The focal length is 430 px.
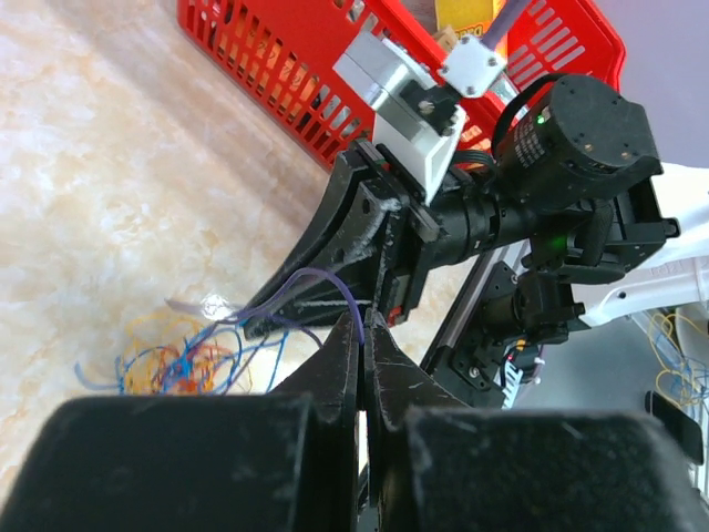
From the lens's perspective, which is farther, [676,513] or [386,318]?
[386,318]

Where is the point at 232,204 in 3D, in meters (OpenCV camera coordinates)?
(-0.138, -0.067, 0.467)

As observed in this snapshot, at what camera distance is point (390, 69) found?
0.178m

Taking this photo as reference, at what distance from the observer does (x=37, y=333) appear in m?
0.345

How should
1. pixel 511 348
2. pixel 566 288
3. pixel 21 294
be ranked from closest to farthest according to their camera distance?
pixel 21 294 < pixel 566 288 < pixel 511 348

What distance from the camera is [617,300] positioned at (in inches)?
17.28

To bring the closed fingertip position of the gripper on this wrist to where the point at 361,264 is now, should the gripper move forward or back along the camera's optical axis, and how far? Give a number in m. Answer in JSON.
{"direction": "forward", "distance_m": 0.097}

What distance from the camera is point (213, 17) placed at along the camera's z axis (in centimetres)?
44.9

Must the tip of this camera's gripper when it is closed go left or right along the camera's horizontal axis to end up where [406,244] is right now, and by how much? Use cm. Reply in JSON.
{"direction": "right", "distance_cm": 2.4}

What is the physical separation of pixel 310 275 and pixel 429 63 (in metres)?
0.214

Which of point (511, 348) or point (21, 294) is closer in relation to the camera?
point (21, 294)

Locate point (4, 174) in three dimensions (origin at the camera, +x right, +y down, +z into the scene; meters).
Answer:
(-0.305, -0.079, 0.367)

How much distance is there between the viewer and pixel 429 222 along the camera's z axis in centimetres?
21.3

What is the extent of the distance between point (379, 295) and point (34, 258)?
30.5 centimetres

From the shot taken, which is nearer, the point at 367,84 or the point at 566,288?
the point at 367,84

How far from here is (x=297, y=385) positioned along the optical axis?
0.275 ft

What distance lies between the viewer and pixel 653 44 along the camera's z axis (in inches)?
22.08

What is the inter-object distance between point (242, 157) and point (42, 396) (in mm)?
296

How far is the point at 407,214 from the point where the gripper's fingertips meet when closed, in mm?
86

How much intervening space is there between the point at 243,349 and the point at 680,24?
2.133ft

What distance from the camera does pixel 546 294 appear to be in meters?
0.484

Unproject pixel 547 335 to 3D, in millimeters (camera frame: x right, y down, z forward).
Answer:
(215, 79, 495)

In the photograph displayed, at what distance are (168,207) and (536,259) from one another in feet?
1.130

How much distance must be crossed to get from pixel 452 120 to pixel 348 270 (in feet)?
0.326

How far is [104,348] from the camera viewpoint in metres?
0.366

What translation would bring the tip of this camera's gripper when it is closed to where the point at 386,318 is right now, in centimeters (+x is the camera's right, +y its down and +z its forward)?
(1.5, 1.2, 11.3)

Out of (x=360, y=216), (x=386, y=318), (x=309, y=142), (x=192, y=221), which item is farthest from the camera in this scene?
(x=309, y=142)
